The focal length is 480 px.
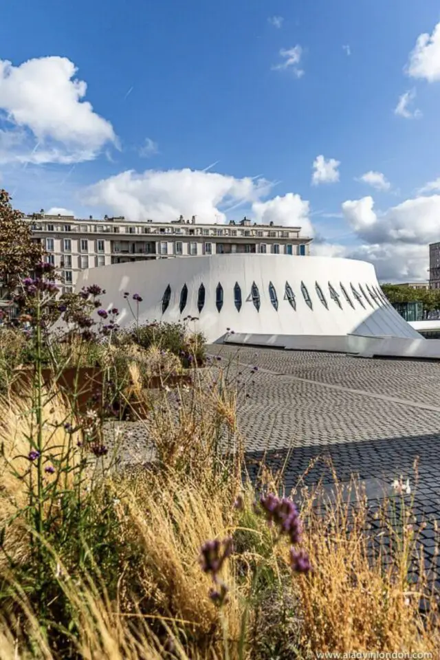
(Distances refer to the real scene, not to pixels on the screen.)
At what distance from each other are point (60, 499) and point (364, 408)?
6607 mm

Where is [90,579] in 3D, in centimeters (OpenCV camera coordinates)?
(-49, 94, 180)

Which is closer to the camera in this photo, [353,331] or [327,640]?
[327,640]

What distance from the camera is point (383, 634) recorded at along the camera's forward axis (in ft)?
6.04

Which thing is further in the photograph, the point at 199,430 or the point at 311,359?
the point at 311,359

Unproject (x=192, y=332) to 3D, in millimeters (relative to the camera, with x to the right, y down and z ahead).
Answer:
(-1447, 125, 24891)

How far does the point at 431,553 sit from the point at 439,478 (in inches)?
65.9

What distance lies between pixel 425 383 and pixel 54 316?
978 cm

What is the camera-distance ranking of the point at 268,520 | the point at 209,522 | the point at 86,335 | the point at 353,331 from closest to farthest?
the point at 268,520, the point at 209,522, the point at 86,335, the point at 353,331

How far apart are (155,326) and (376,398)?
1054cm

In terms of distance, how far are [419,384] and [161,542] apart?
9.91 meters

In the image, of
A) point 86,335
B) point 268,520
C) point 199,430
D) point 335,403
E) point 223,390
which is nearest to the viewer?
point 268,520

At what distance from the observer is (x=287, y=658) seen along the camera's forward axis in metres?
2.03

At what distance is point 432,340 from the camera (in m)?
16.7

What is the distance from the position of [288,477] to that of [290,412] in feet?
11.6

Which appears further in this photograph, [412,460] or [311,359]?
[311,359]

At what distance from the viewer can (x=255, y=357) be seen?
17797mm

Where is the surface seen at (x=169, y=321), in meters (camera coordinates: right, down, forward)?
(-3.78, -0.64, 35.88)

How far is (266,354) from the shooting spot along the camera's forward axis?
20938mm

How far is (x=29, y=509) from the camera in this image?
2271 mm

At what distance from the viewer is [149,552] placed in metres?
2.23

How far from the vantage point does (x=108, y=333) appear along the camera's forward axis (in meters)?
5.10

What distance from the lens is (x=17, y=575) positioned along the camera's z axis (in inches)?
85.7
